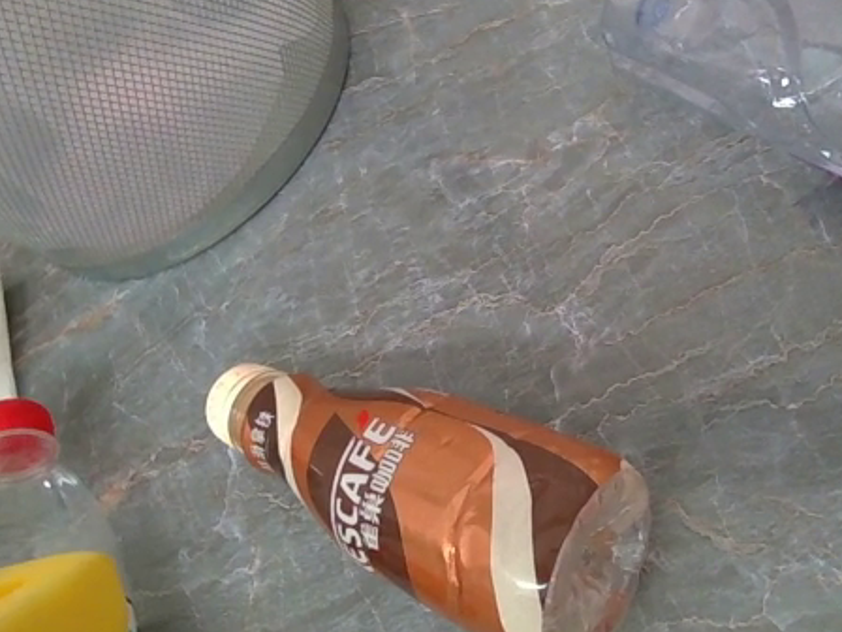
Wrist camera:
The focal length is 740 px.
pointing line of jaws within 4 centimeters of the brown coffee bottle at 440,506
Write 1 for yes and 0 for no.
0
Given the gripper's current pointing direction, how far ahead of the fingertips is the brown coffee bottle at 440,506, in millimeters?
Close to 80 millimeters.
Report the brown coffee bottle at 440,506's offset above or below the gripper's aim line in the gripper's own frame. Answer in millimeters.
Move the gripper 55 millimeters down.
